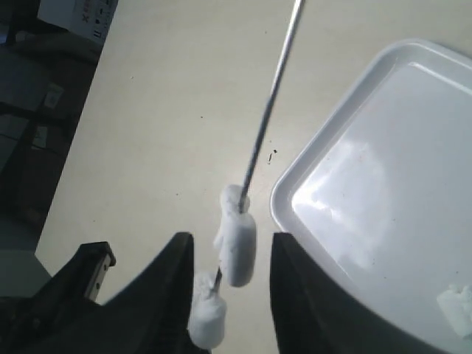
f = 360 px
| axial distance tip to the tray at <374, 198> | 15.2 cm |
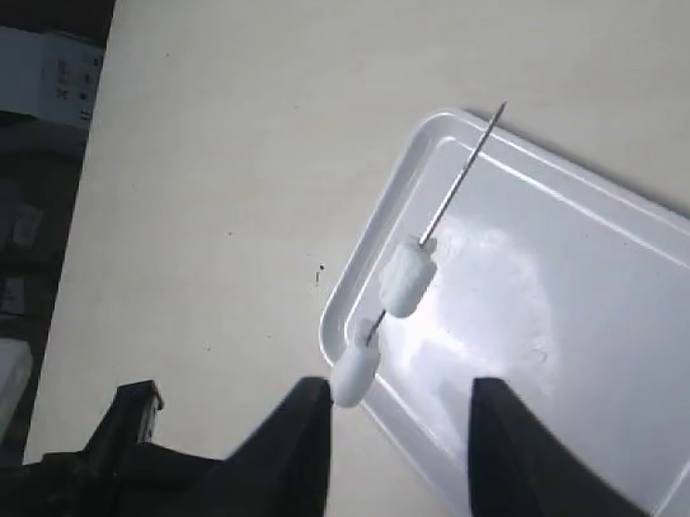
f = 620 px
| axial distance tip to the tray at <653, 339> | 15.5 cm |
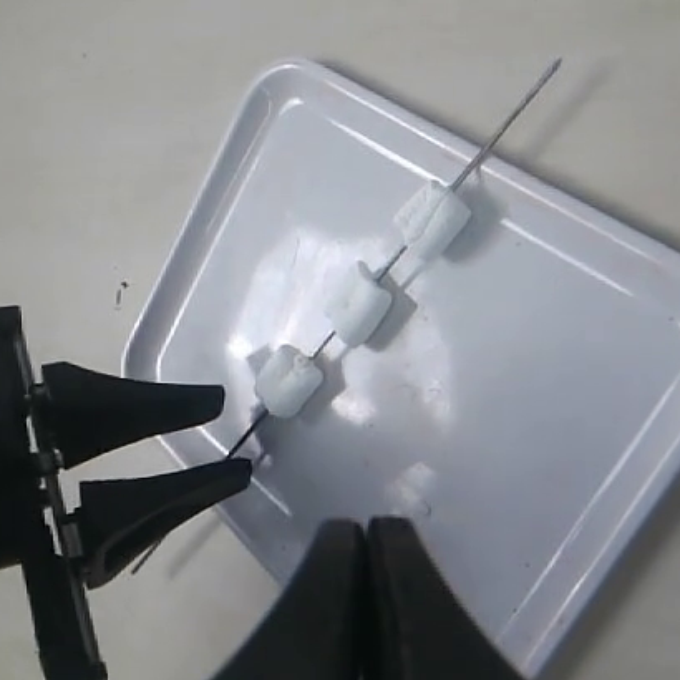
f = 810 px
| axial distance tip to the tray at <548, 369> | 17.3 cm |
